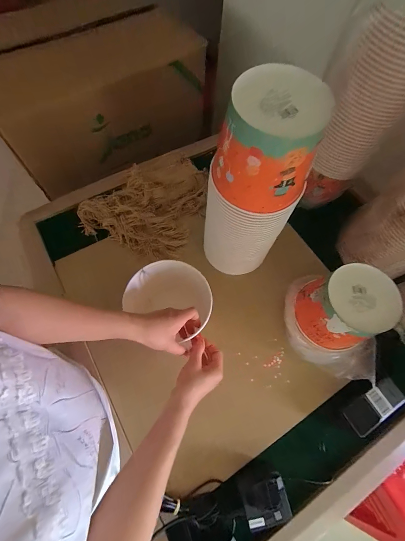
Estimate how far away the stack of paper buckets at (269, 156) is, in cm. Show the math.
Endpoints: (293, 65), (224, 274)
Actual span: about 41.3 cm
Span in pixels = sqrt((293 - 224)^2 + (274 - 65)^2) = 220 px
Focal length: about 250 px
Distance = focal length * actual span / span in pixels = 250 * 41.3 / 220 = 46.9 cm
